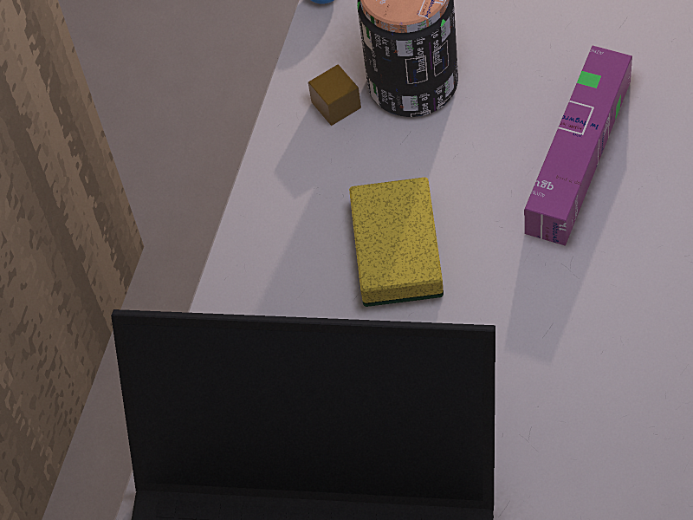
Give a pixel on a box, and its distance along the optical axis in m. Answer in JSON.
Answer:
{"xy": [578, 146], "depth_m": 1.674}

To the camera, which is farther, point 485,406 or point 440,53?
point 440,53

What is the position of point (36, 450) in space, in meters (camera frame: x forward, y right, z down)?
(2.334, -0.393, 0.241)

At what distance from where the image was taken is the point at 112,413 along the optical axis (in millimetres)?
2470

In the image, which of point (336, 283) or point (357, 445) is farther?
point (336, 283)

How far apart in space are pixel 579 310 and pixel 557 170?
130mm

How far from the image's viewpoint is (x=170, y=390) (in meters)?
1.502

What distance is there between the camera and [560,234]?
1.657 meters

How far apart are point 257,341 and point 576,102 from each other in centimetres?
42.5

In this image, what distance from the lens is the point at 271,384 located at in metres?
1.485

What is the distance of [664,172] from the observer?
67.03 inches

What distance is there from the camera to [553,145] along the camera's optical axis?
167.6cm

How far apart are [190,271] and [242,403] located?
1.087 m

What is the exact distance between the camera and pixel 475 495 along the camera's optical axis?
1.526m

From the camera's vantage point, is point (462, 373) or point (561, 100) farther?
point (561, 100)

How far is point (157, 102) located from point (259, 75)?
6.18 inches

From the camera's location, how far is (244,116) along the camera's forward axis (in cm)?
270.2

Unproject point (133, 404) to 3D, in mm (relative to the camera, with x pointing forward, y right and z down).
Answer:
(1516, -175, 119)
